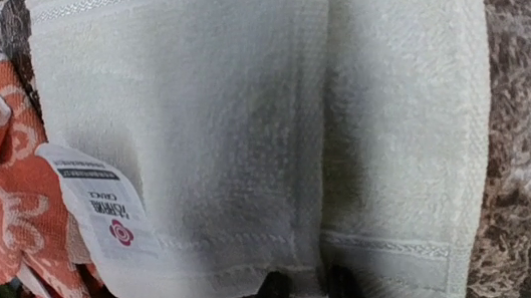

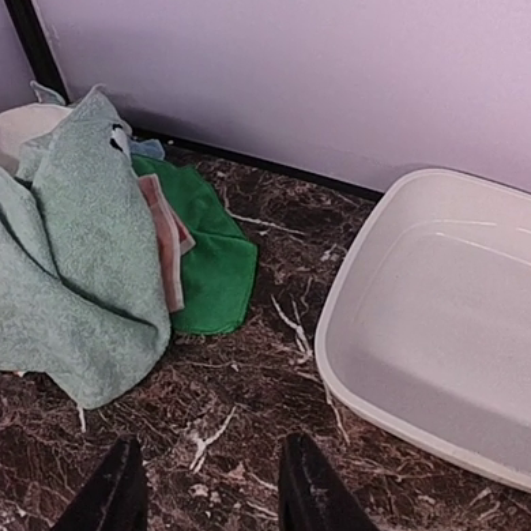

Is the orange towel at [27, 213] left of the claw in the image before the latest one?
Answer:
yes
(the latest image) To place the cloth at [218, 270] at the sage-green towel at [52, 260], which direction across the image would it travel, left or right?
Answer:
left
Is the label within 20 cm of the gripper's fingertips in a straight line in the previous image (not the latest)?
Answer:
yes
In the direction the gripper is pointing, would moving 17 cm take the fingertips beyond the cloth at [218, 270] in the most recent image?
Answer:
no
